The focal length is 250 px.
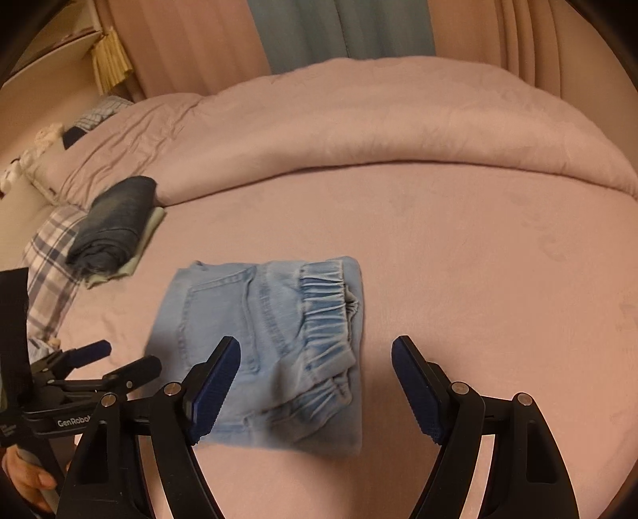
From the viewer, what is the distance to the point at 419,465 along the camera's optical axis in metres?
0.124

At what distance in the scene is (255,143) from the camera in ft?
1.175

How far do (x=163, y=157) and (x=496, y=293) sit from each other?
0.716m

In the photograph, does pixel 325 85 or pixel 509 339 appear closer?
pixel 509 339

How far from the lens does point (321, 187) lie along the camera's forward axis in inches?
13.25

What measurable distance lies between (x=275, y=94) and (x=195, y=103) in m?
0.398

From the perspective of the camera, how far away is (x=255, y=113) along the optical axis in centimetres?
49.8

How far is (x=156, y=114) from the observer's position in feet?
1.990

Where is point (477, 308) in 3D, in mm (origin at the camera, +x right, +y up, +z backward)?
(146, -35, -183)

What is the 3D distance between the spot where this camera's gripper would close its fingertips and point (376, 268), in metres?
0.129

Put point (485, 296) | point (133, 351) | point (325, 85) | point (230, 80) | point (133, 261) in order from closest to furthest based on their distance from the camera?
point (485, 296) → point (133, 351) → point (133, 261) → point (325, 85) → point (230, 80)

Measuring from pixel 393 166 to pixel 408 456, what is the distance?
35.5 centimetres

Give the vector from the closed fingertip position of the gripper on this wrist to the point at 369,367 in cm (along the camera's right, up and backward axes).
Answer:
(4.3, -4.3, -5.5)

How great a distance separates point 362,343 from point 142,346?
0.892ft

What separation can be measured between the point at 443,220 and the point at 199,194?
0.410 m

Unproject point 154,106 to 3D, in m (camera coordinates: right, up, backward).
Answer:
(-0.599, 0.604, -0.609)

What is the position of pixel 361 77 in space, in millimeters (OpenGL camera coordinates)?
(125, 515, -500)

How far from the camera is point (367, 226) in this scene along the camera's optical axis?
27.3 cm

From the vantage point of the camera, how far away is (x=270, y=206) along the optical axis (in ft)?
1.115

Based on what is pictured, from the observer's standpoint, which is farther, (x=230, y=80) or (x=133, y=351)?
(x=230, y=80)

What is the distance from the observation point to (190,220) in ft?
1.246

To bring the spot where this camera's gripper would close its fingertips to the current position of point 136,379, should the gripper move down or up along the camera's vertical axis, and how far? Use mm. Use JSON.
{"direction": "down", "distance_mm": 46}

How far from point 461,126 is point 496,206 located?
140 mm

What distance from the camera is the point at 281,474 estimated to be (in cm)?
14.8

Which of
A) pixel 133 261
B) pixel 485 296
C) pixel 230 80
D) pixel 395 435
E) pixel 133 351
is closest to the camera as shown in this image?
pixel 395 435

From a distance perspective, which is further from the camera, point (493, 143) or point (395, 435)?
point (493, 143)

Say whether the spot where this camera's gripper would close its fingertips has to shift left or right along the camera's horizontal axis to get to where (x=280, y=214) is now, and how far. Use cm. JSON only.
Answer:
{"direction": "left", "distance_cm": 4.8}
